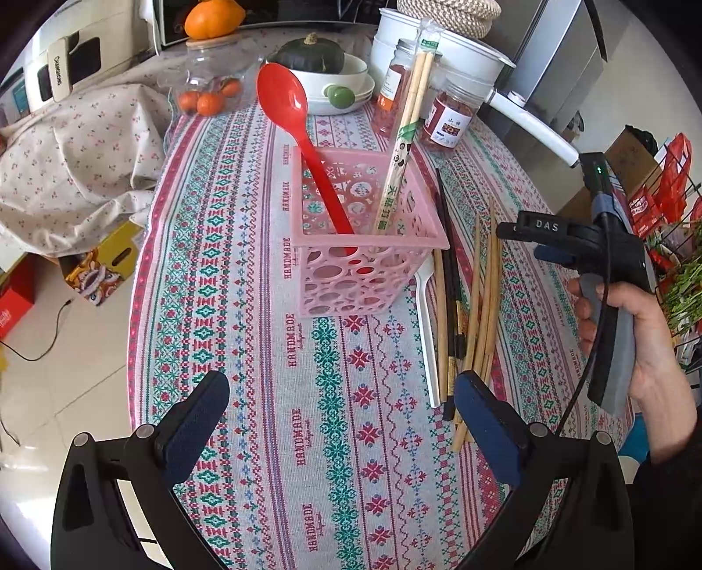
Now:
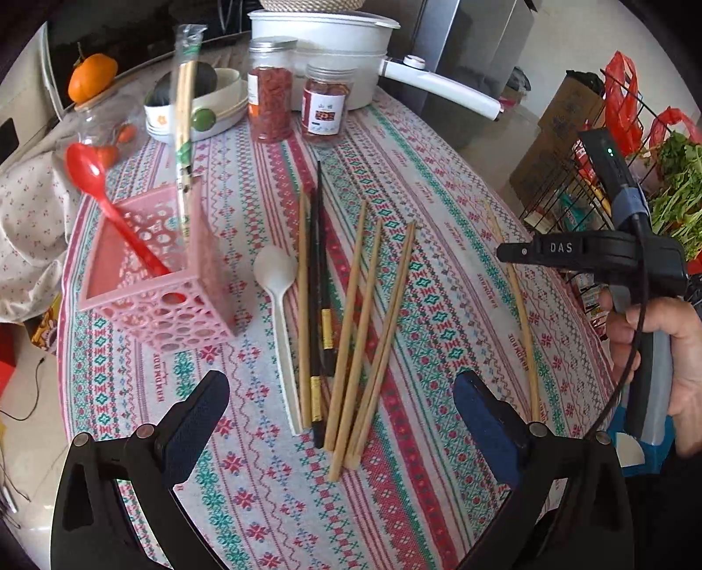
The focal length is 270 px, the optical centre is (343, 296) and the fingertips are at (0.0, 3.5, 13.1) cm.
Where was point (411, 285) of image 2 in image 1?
[512, 294]
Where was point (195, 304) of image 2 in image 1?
[400, 271]
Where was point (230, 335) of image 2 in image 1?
[384, 308]
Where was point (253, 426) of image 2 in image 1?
[394, 398]
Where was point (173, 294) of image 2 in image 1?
[400, 257]
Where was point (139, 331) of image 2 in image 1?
[315, 285]
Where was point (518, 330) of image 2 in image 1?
[577, 348]
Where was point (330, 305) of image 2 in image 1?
[460, 298]
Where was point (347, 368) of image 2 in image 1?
[471, 353]
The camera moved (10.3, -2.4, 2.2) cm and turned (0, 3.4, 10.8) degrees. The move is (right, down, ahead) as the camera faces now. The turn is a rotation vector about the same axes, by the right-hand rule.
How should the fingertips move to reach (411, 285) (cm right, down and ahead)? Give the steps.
Same point in image 1: (512, 294)
Lens distortion: too large to triangulate
Estimated depth ~ 23.8 cm
Right of the camera ~ 6.2 cm
Down from the camera ~ -1.0 cm
Offset = (right, down, depth) - fingertips = (6.2, -1.0, 23.8) - (0.0, 3.5, 13.1) = (6.2, -4.5, 10.7) cm
Between the fingers? no
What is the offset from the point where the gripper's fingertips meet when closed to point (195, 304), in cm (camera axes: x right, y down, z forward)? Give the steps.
Same point in image 1: (400, 271)
Lens distortion: too large to triangulate
Estimated depth ~ 13.2 cm
Right of the camera ~ -8.1 cm
Down from the camera ~ 0.5 cm
Offset = (right, down, depth) - fingertips = (-8.1, 0.5, 13.2) - (0.0, 3.5, 13.1) = (-8.1, -3.0, 0.1) cm
Between the fingers? no
